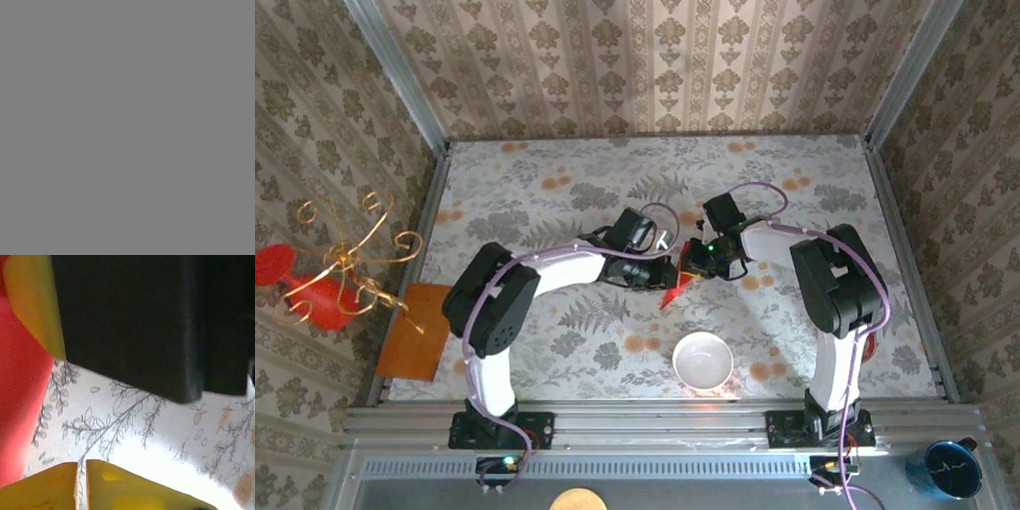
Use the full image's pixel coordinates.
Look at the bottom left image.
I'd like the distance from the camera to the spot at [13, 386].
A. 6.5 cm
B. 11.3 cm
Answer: B.
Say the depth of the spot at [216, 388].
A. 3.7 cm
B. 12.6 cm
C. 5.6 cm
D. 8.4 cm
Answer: D.
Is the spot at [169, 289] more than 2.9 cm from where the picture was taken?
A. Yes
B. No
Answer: A.
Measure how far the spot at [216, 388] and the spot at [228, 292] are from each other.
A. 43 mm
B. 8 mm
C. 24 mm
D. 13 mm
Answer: C.
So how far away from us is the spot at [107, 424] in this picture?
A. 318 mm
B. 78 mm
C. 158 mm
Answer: C.
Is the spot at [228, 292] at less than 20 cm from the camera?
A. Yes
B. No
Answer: A.
